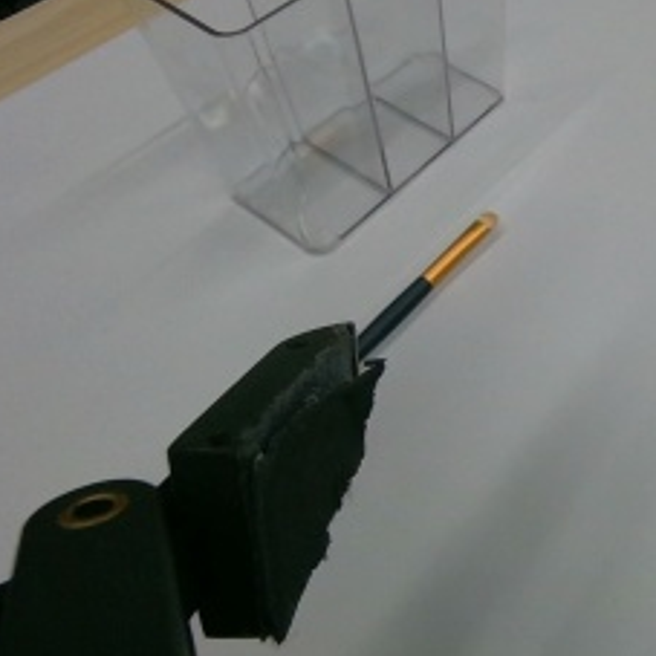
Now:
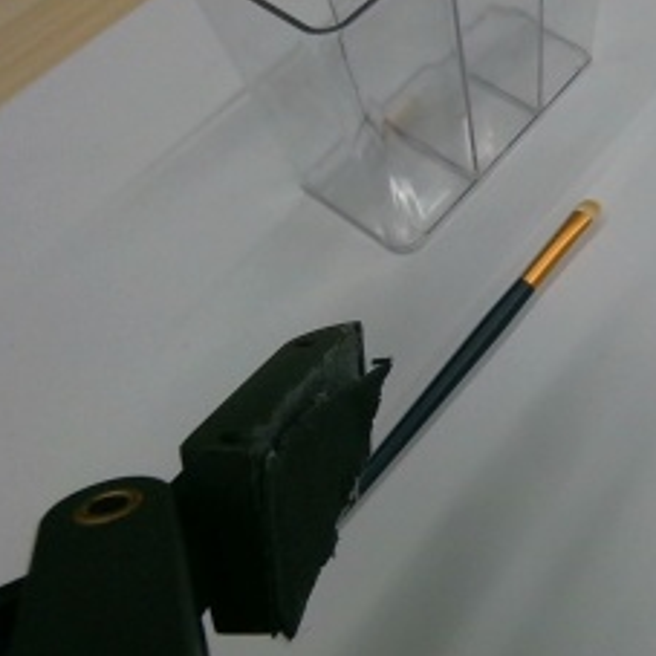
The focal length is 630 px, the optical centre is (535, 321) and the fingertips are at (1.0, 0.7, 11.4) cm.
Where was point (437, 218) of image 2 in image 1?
[352, 225]
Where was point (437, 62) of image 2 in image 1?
[363, 100]
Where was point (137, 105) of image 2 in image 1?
[89, 127]
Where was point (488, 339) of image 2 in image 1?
[386, 328]
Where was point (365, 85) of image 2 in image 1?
[293, 113]
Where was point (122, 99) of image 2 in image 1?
[76, 122]
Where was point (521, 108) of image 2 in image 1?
[436, 135]
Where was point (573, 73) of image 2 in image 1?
[486, 109]
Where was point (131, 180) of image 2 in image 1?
[75, 189]
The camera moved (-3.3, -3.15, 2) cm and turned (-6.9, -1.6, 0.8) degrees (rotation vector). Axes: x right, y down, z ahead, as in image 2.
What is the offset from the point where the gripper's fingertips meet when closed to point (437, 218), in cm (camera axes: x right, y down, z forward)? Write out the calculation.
In image 1: (352, 225)
Lens distortion: small
With the camera's turn undone = (352, 225) rotated by (6.9, 1.6, -0.8) degrees = (365, 149)
Shift in x = 365 − 437 = -72 px
Pixels from centre = 365 − 535 = -170 px
Depth = (focal length × move right − pixels from centre × move ahead) ÷ shift = (630 × (-3.3) − (-170) × 2) ÷ (-72) = (-2079 − (-340)) ÷ (-72) = -1739 ÷ (-72) = 24.2 cm
Right of the camera = (x − centre x) × depth ÷ focal length = (437 − 535) × 24.2 ÷ 630 = -3.8 cm
Down from the camera = (y − centre y) × depth ÷ focal length = (218 − 321) × 24.2 ÷ 630 = -4.0 cm
Offset = (right, down, depth) − fingertips = (-3.8, -4.0, 24.2) − (1.0, 0.7, 11.4) = (-4.8, -4.7, 12.8) cm
Between the fingers? no
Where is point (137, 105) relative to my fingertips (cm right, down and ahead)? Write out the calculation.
In image 1: (89, 127)
Lens distortion: small
With the camera's turn undone = (89, 127) rotated by (6.9, 1.6, -0.8) degrees = (92, 52)
Shift in y = 52 − 105 = -53 px
Pixels from centre = 52 − 321 = -269 px
Depth = (focal length × move down − pixels from centre × move ahead) ÷ shift = (630 × (-3.15) − (-269) × 2) ÷ (-53) = (-1984.5 − (-538)) ÷ (-53) = -1446.5 ÷ (-53) = 27.3 cm
Right of the camera ≈ -17.5 cm
Down from the camera ≈ -9.4 cm
Offset = (right, down, depth) − fingertips = (-17.5, -9.4, 27.3) − (1.0, 0.7, 11.4) = (-18.5, -10.1, 15.9) cm
Between the fingers? no
